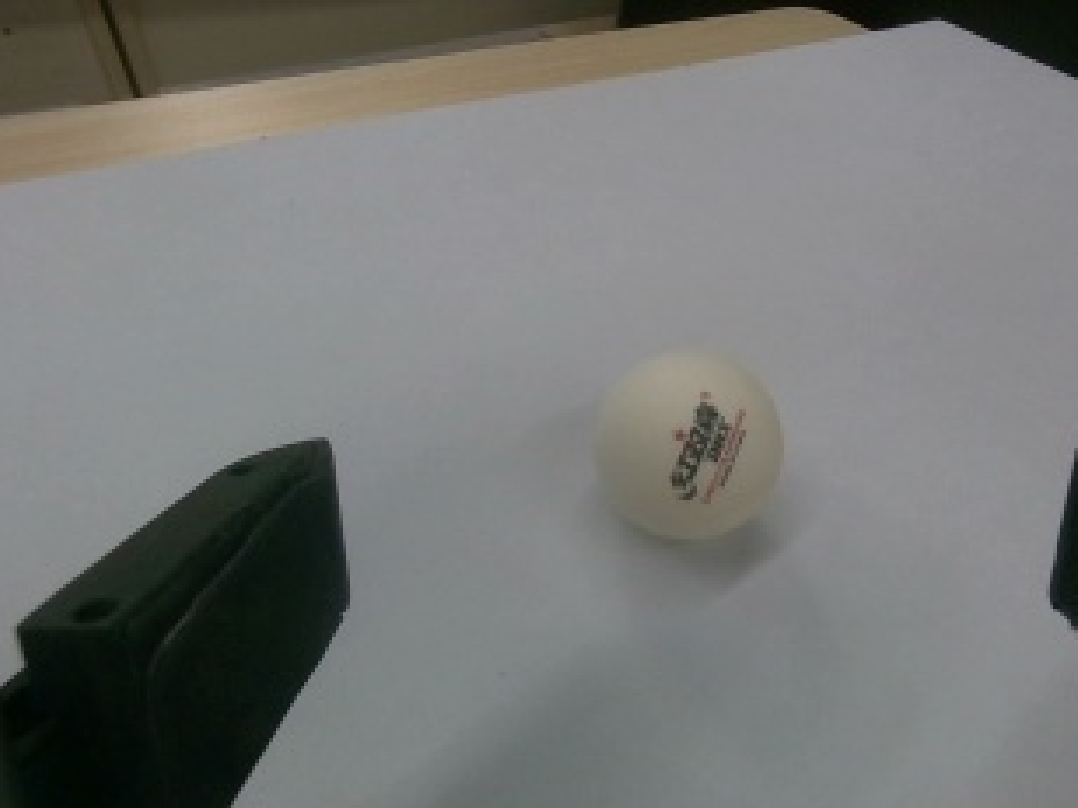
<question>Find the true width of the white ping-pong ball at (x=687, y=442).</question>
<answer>The estimated width of the white ping-pong ball at (x=687, y=442) is 1.5in.</answer>
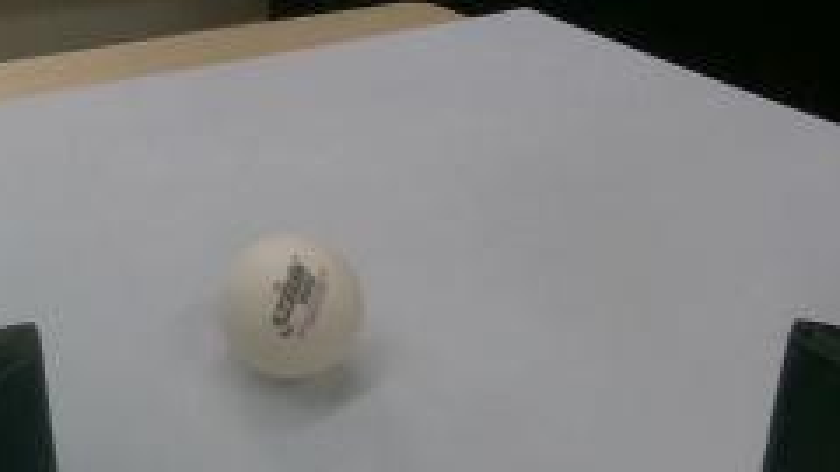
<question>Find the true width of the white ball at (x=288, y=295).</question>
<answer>The estimated width of the white ball at (x=288, y=295) is 1.4in.</answer>
